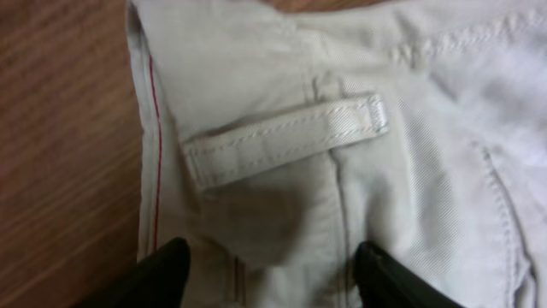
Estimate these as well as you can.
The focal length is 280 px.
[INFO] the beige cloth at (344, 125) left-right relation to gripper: Right
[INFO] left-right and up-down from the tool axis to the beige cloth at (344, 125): Right: 2.3 cm; up: 4.2 cm
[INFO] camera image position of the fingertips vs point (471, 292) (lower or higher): Higher
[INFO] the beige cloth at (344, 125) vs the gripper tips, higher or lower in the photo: Higher
